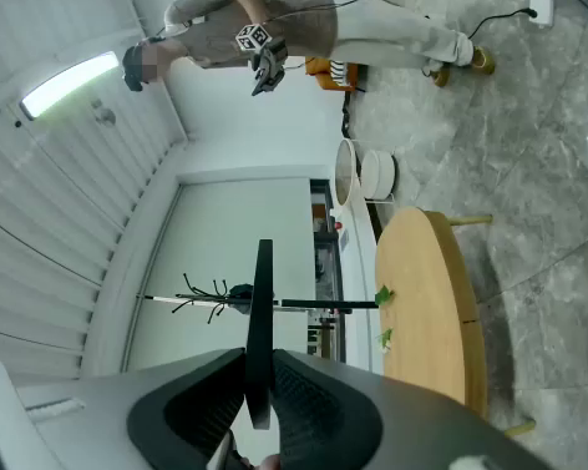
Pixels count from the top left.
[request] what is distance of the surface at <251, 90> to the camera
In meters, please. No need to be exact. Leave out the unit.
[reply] 2.5
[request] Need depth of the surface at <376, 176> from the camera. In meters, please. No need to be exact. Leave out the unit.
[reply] 1.6
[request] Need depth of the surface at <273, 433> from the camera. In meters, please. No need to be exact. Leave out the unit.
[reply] 1.0
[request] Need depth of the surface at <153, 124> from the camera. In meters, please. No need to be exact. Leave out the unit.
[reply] 2.3
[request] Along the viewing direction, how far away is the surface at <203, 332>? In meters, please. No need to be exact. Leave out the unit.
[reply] 1.4
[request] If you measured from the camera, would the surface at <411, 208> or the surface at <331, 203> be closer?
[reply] surface at <411, 208>
